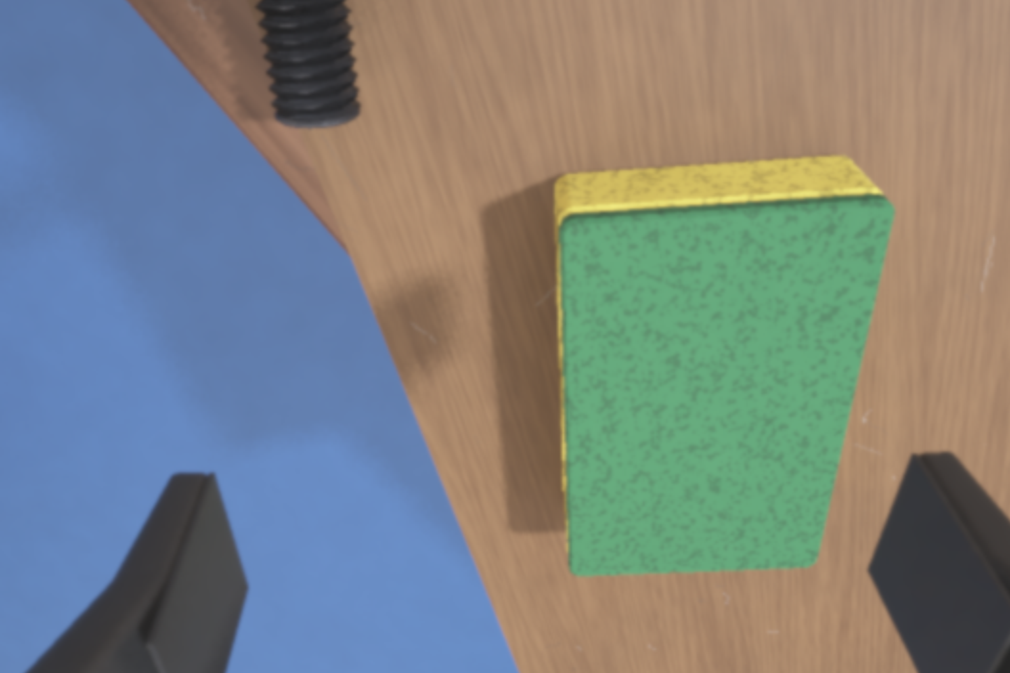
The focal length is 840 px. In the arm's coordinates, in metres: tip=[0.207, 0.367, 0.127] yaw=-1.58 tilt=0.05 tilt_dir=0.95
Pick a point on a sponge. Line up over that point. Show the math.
Sponge: pixel (710, 358)
Going straight down, the gripper lands at: (539, 196)
Error right in the image ≈ 0.042 m
Error up in the image ≈ -0.030 m
Image right, in the arm's axes = (cos(yaw), sin(yaw)) = (cos(-1.58), sin(-1.58)) = (-0.009, -1.000)
Image up, in the arm's axes = (-sin(yaw), cos(yaw)) = (1.000, -0.009)
Move = error right × image right + error up × image up = 0.042 × (-0.009, -1.000) + (-0.030) × (1.000, -0.009) = (-0.030, -0.042) m
Target = tip + move = (0.207, 0.367) + (-0.030, -0.042) = (0.177, 0.325) m
Distance to move = √((-0.030)² + (-0.042)²) = 0.052 m
Lined up before moving (within 0.02 m)? 0.052 ≥ 0.02, so no
